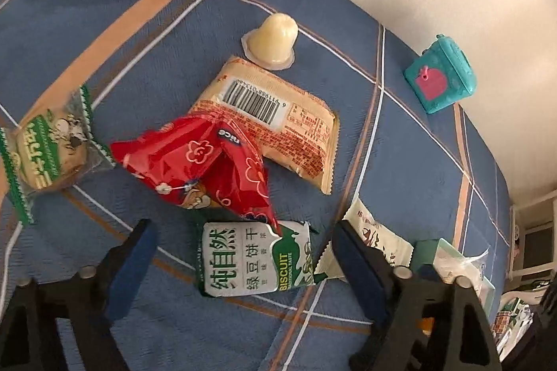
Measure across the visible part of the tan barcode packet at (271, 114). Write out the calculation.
Actual size ≈ 9.3 cm
Opposite edges: (214, 79), (335, 154)
Apparent size = √((335 − 214)² + (154 − 79)²) = 142 px
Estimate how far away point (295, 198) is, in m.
0.164
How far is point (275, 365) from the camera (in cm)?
12.2
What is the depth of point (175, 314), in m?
0.119
